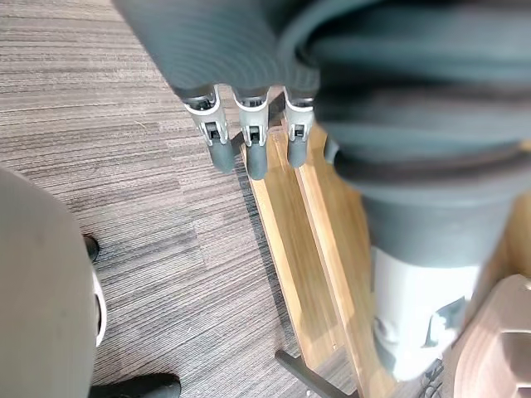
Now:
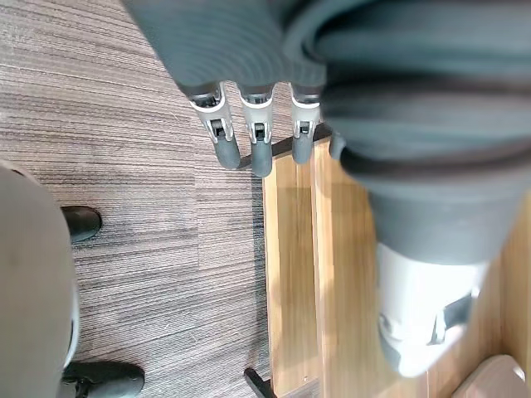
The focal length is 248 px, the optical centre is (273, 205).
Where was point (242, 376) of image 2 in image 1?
[274, 359]
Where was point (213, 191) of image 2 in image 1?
[200, 190]
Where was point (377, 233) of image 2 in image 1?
on the gripper
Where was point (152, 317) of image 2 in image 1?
[172, 325]
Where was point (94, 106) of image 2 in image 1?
[59, 134]
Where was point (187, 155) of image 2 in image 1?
[165, 160]
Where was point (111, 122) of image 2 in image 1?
[80, 145]
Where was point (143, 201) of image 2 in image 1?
[133, 216]
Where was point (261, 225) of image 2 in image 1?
[257, 213]
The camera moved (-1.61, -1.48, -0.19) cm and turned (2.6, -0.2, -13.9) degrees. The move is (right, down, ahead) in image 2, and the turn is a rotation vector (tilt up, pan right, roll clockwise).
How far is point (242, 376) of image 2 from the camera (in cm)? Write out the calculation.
Same point in image 1: (274, 359)
Lens distortion: small
Without the rotation = (274, 359) rotated by (-2.6, 0.2, 13.9) degrees = (235, 371)
Disparity in x = 235 - 242 = -7 px, too small to triangulate
Estimated depth ~ 61.4 cm
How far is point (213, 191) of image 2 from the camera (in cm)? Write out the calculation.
Same point in image 1: (200, 190)
Lens distortion: small
Without the rotation = (200, 190) rotated by (-2.6, 0.2, 13.9) degrees = (206, 184)
Disparity in x = 206 - 213 = -7 px, too small to triangulate
Estimated depth ~ 56.7 cm
